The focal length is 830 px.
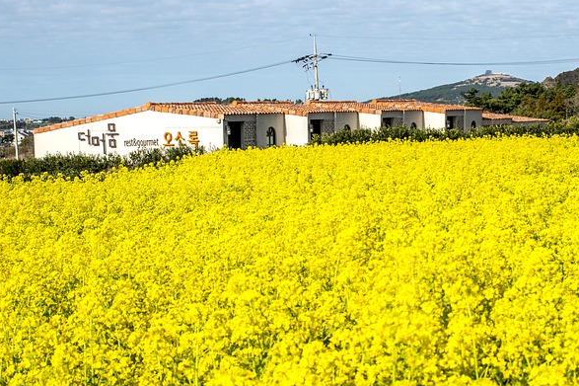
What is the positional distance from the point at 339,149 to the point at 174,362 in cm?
2279

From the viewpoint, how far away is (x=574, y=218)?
34.9ft

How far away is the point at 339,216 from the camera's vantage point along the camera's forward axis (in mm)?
11573

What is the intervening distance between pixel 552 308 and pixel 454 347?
3.28 ft

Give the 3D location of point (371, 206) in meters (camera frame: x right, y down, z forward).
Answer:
(1.25, 0.21, 12.57)

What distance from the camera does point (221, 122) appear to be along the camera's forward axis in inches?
1892

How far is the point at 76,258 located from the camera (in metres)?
10.4

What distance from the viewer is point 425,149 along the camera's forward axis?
25.8 metres

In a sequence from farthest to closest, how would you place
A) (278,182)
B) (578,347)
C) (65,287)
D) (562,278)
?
(278,182) > (65,287) > (562,278) > (578,347)

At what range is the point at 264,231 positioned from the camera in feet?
37.4

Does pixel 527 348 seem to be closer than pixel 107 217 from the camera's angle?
Yes

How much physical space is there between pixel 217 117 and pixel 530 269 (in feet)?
136

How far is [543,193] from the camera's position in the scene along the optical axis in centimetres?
1372

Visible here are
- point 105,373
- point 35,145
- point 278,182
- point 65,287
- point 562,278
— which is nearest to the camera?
point 105,373

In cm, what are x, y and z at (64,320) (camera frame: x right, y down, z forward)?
(-200, 115, 768)

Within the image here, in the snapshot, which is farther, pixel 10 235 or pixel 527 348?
pixel 10 235

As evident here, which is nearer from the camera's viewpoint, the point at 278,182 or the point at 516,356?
the point at 516,356

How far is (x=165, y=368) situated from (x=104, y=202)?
467 inches

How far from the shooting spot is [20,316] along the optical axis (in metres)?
7.94

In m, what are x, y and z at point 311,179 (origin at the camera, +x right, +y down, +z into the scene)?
(0.54, -0.32, 19.90)

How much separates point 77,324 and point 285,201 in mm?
8360

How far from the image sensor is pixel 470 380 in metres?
4.85

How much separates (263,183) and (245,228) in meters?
7.74
